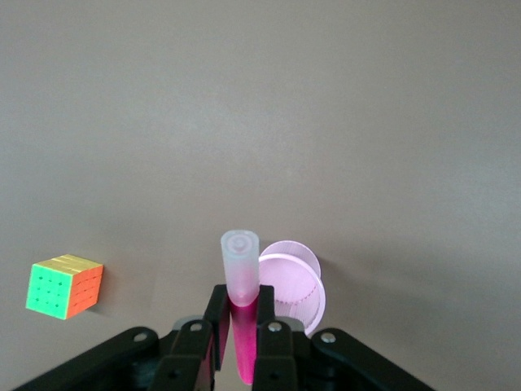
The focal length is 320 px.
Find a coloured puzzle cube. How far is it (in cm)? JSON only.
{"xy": [63, 283], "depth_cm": 39.5}
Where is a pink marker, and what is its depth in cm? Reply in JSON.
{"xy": [239, 244], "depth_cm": 13.3}
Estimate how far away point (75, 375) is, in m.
0.091
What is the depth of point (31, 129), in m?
0.462
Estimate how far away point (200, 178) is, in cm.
42.1
